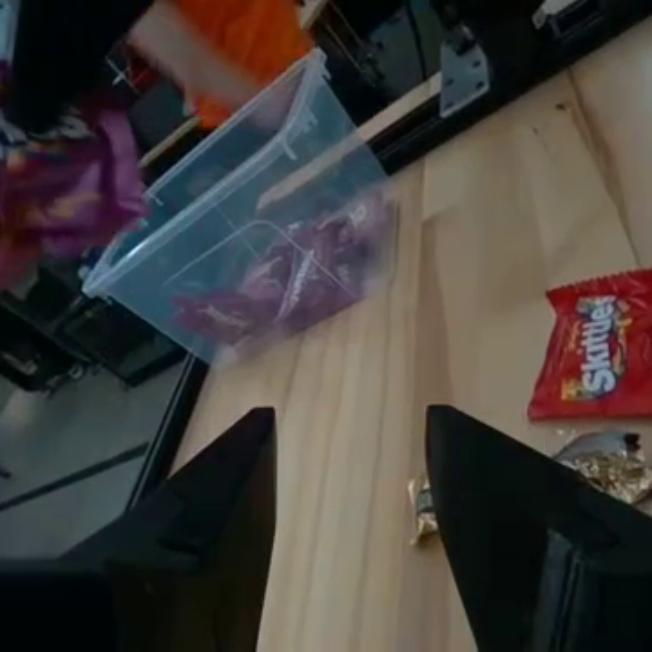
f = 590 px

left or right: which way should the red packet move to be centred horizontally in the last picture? Left.
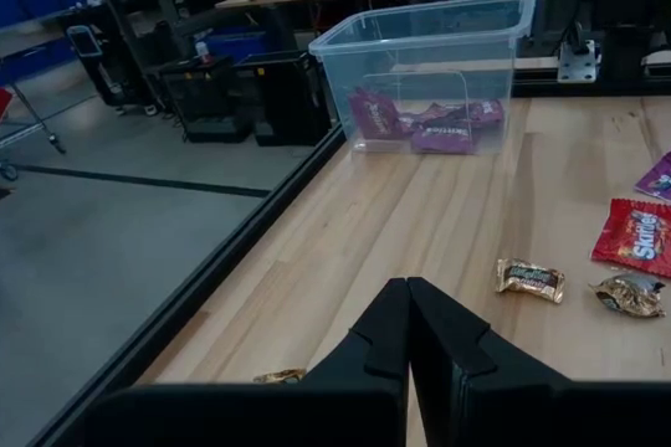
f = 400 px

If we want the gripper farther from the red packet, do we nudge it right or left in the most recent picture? Left.
